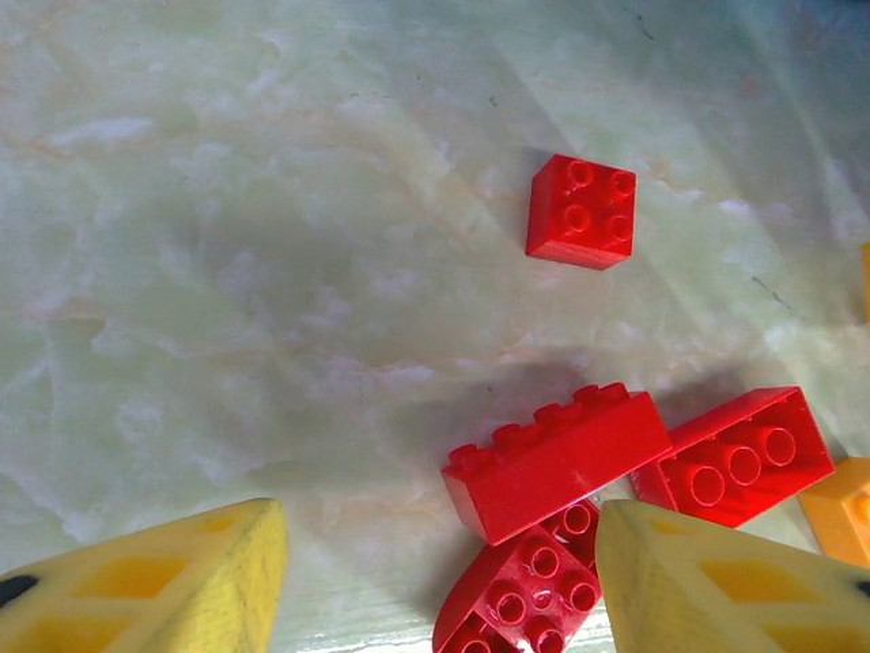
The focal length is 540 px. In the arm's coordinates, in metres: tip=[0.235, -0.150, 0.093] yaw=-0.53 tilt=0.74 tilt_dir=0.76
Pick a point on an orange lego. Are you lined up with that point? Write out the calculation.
Orange lego: pixel (835, 504)
Spot straight below the gripper: (382, 464)
Offset right in the image: about 0.162 m
Offset up in the image: about -0.014 m
Image right, in the arm's axes = (cos(yaw), sin(yaw)) = (cos(-0.53), sin(-0.53)) = (0.863, -0.506)
Image up, in the arm's axes = (-sin(yaw), cos(yaw)) = (0.506, 0.863)
Move = offset right * image right + offset up * image up = 0.162 * (0.863, -0.506) + (-0.014) * (0.506, 0.863) = (0.133, -0.094) m
Target = tip + move = (0.235, -0.150) + (0.133, -0.094) = (0.368, -0.244) m
Length of the move = sqrt(0.133^2 + (-0.094)^2) = 0.163 m
Lined up (within 0.02 m)? 0.163 >= 0.02, so no
